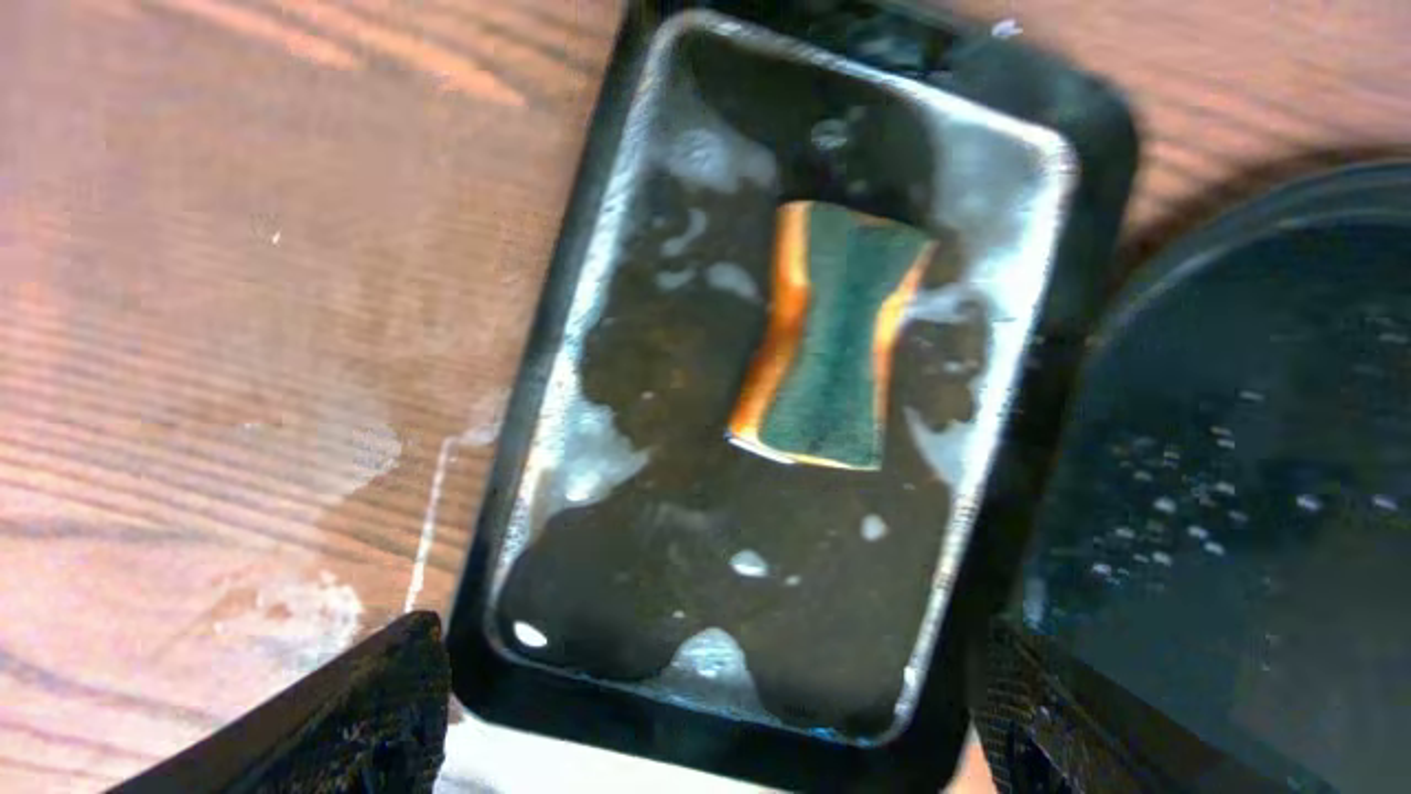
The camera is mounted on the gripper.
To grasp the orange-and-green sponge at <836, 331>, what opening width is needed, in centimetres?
5 centimetres

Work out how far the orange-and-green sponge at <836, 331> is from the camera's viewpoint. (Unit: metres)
0.25 metres

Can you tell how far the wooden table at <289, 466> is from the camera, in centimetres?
26 centimetres

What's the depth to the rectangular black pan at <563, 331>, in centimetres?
26 centimetres

